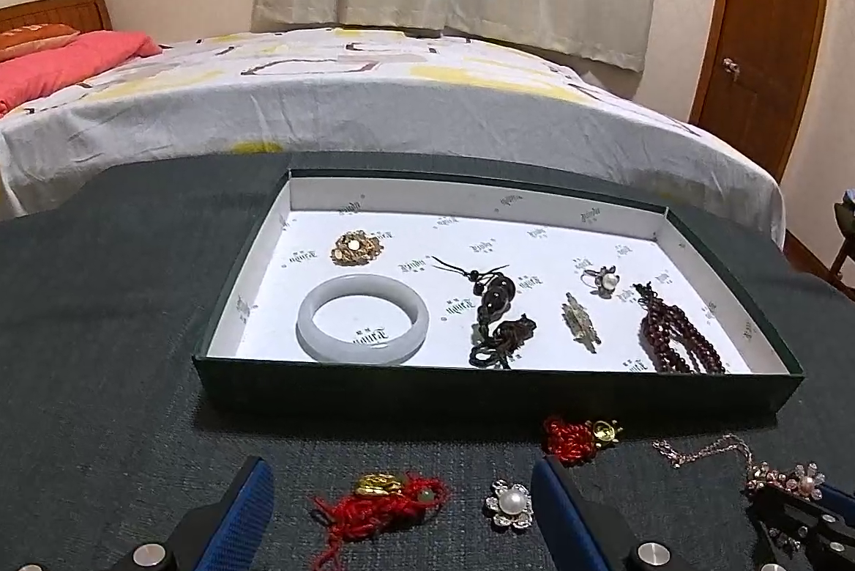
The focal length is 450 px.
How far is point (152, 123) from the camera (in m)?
0.500
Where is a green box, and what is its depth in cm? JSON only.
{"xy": [476, 390], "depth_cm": 17.9}
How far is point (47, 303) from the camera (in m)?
0.236
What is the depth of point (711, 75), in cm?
150.5
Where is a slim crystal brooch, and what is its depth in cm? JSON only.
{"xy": [581, 322], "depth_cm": 24.9}
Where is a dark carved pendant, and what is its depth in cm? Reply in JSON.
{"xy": [504, 330], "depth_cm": 23.4}
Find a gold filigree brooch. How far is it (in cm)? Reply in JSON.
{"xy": [357, 247], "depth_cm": 28.4}
